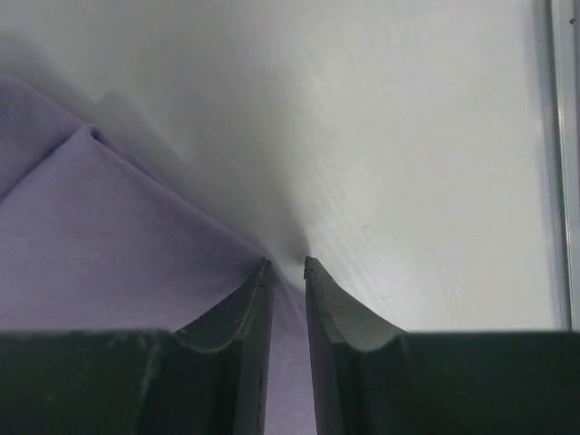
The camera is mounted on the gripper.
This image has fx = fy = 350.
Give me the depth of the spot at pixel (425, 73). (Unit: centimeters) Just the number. 14.2
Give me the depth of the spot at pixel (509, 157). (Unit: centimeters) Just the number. 16.0
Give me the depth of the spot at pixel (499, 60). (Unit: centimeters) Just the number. 14.5
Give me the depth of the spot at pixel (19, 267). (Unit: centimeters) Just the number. 13.4
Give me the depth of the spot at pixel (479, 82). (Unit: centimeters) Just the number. 14.7
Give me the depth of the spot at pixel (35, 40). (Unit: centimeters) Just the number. 11.6
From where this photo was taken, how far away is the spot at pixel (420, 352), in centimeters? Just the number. 3.2
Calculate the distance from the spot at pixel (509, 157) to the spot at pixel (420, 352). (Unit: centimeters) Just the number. 16.1
